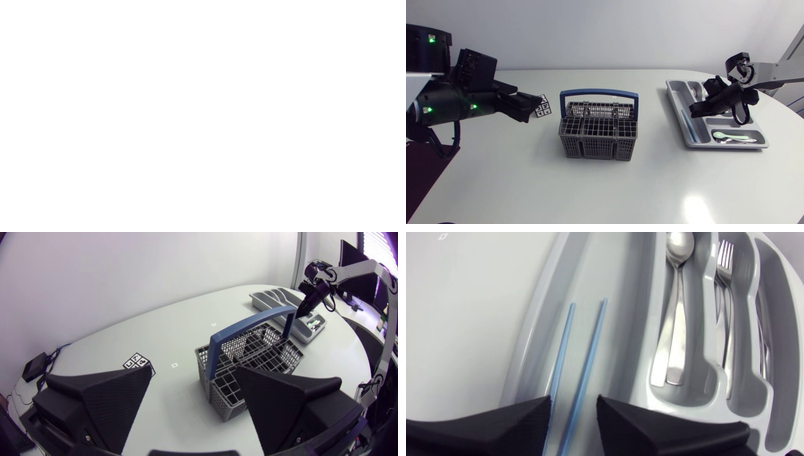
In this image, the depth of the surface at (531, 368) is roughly 140 mm.
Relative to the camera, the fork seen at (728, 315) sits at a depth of 204 mm.
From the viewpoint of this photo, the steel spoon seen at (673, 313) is 195 mm away.
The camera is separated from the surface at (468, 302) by 187 mm.
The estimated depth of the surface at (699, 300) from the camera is 191 mm.
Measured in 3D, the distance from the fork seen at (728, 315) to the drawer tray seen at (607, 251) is 159 mm.
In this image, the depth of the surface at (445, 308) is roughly 182 mm.
